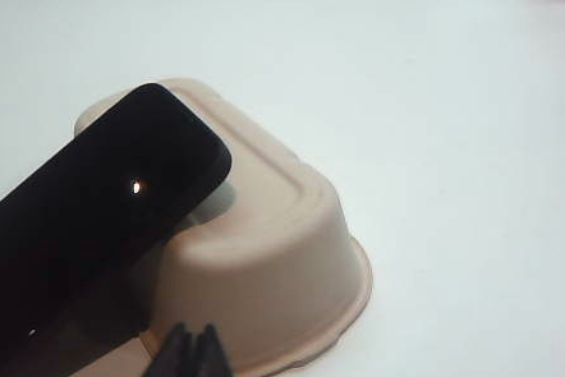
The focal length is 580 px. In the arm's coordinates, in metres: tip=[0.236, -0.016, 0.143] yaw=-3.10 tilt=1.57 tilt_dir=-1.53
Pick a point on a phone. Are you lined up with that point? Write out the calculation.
Phone: at (51, 252)
Spot straight below the gripper: below the picture
Gap right in the picture ≈ -0.076 m
Gap up in the picture ≈ 0.108 m
Picture right, in the arm's axes = (cos(yaw), sin(yaw)) = (cos(-3.10), sin(-3.10)) = (-0.999, -0.042)
Picture up, in the arm's axes = (-sin(yaw), cos(yaw)) = (0.042, -0.999)
Move = gap right · picture right + gap up · picture up = -0.076 · (-0.999, -0.042) + 0.108 · (0.042, -0.999) = (0.080, -0.105) m
New position = tip + move = (0.236, -0.016) + (0.080, -0.105) = (0.316, -0.121) m
Length of the move = √(0.080² + (-0.105)²) = 0.132 m
Lined up (within 0.02 m)? 0.132 ≥ 0.02, so no
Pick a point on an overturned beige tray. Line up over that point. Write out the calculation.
Overturned beige tray: at (269, 252)
Spot straight below the gripper: below the picture
Gap right in the picture ≈ 0.011 m
Gap up in the picture ≈ 0.107 m
Picture right, in the arm's axes = (cos(yaw), sin(yaw)) = (cos(-3.10), sin(-3.10)) = (-0.999, -0.042)
Picture up, in the arm's axes = (-sin(yaw), cos(yaw)) = (0.042, -0.999)
Move = gap right · picture right + gap up · picture up = 0.011 · (-0.999, -0.042) + 0.107 · (0.042, -0.999) = (-0.006, -0.107) m
New position = tip + move = (0.236, -0.016) + (-0.006, -0.107) = (0.230, -0.123) m
Length of the move = √((-0.006)² + (-0.107)²) = 0.107 m
Lined up already (within 0.02 m)? 0.107 ≥ 0.02, so no
